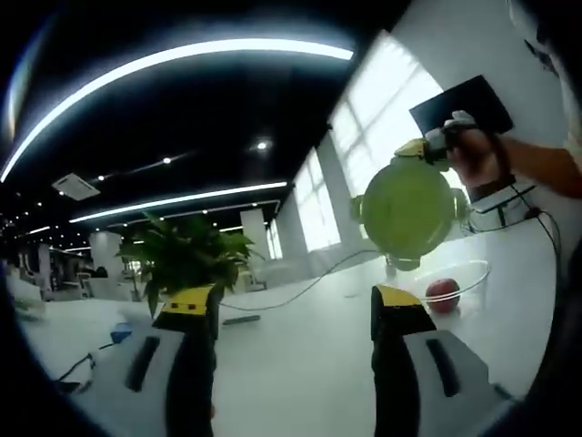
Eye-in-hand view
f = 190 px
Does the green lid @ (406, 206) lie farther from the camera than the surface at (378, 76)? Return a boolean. False
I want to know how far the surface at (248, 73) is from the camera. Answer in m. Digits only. 1.830
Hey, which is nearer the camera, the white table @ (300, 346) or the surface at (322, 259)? white table @ (300, 346)
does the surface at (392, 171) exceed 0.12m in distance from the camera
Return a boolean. True
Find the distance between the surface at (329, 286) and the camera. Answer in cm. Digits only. 79.6
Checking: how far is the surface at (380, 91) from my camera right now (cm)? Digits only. 164.4
